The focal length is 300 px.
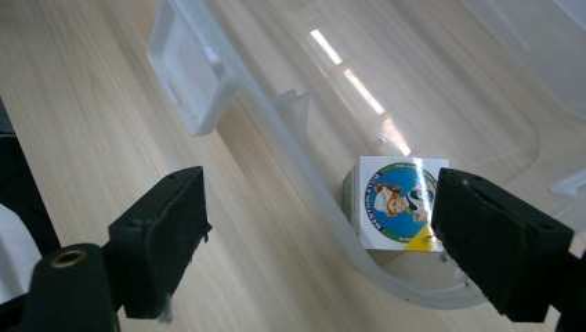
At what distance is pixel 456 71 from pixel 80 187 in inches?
11.70

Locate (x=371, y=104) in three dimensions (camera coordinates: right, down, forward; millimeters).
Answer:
(60, -47, 230)

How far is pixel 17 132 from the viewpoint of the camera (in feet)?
0.736

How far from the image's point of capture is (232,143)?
22.3 cm

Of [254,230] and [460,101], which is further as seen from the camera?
[460,101]

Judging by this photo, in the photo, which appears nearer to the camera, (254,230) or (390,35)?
(254,230)

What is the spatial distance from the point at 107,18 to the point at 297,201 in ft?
0.739

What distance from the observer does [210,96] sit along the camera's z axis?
0.482 feet

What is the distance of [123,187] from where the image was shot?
21.3cm

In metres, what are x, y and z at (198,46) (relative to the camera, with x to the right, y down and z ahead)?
(-0.041, -0.051, 0.129)

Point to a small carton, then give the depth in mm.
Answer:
(395, 202), 142 mm

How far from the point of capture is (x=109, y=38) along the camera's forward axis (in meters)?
0.248

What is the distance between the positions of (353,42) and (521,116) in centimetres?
14.1

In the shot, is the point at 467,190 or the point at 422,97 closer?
the point at 467,190

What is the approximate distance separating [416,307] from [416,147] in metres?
0.109

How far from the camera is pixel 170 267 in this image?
0.073 meters

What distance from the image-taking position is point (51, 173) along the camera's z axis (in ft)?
0.707

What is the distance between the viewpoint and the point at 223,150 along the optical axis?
22.1cm
